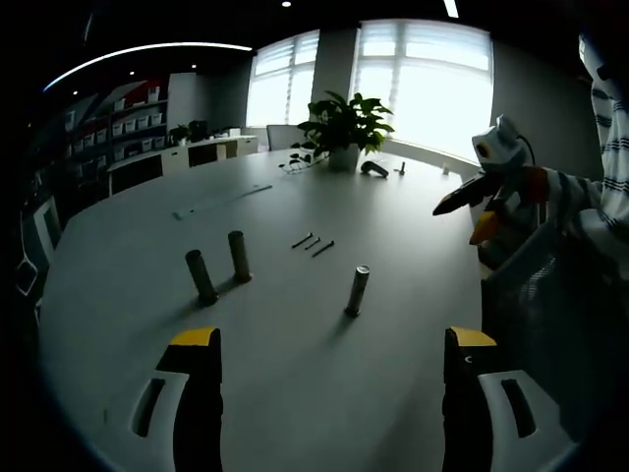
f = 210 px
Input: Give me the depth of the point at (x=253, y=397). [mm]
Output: 130 millimetres
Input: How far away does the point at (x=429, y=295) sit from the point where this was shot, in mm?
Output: 259 millimetres
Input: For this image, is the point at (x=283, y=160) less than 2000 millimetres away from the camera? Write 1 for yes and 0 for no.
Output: 1
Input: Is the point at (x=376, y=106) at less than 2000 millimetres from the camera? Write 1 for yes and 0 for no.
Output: 1
